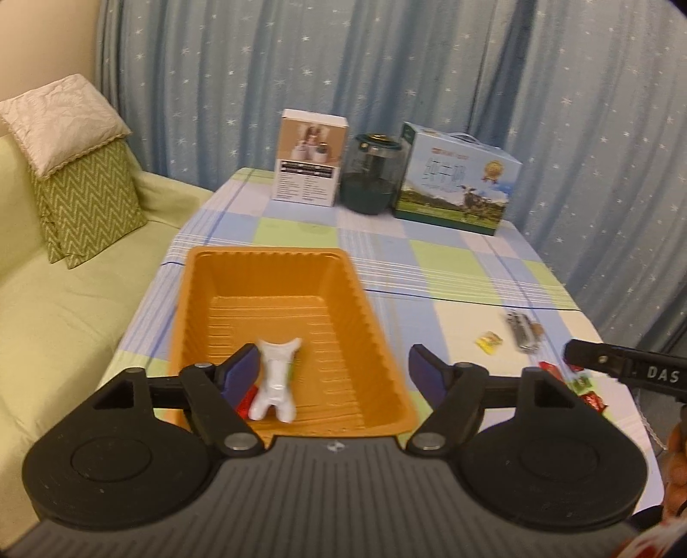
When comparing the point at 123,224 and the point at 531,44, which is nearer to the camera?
the point at 531,44

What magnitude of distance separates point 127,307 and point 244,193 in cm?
48.7

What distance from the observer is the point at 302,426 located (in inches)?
11.65

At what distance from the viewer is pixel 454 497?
0.043 metres

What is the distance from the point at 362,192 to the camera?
2.182 ft

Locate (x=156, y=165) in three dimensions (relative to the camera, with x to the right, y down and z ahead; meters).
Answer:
(-0.783, -0.463, 1.196)

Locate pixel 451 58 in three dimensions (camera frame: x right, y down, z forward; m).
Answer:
(0.294, -0.545, 0.649)

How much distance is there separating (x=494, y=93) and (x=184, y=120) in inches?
42.95

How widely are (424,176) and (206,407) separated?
0.669 meters

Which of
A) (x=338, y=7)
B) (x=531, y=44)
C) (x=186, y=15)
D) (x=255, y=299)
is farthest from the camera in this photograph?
(x=186, y=15)

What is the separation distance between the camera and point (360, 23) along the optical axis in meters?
0.716

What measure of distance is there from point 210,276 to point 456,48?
77.4 cm

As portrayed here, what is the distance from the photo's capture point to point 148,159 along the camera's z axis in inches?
46.42

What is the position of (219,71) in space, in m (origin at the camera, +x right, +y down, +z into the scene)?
(-0.407, -0.699, 0.910)

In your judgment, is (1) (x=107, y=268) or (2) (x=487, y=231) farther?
(1) (x=107, y=268)

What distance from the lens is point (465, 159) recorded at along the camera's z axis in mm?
631

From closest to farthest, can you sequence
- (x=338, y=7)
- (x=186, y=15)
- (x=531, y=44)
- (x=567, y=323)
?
(x=567, y=323) < (x=531, y=44) < (x=338, y=7) < (x=186, y=15)

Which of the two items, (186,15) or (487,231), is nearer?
(487,231)

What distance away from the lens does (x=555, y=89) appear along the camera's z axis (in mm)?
644

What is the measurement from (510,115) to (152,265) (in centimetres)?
116.7

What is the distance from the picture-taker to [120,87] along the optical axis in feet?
3.209

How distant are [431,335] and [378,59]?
76.5cm

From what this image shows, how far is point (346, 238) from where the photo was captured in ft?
1.961
